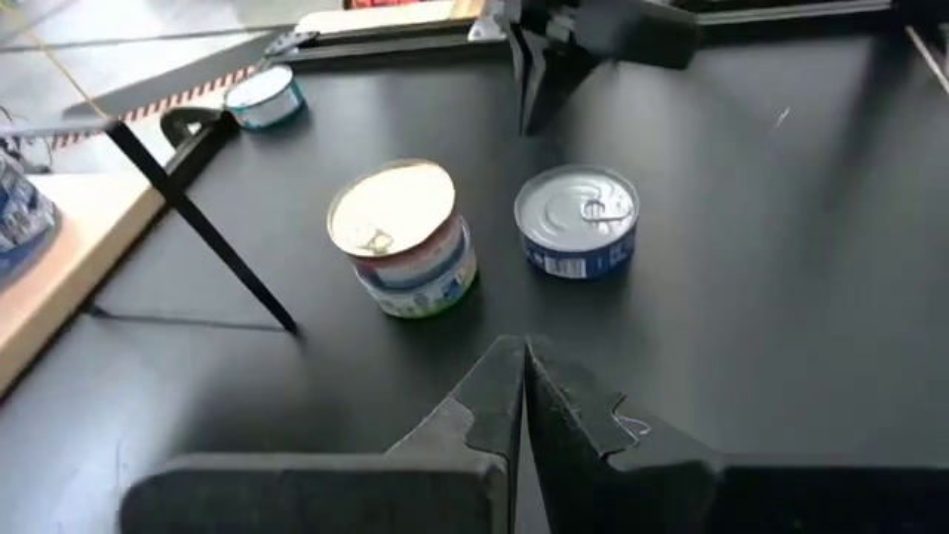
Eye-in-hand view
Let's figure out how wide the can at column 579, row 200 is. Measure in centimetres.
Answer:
8.0 centimeters
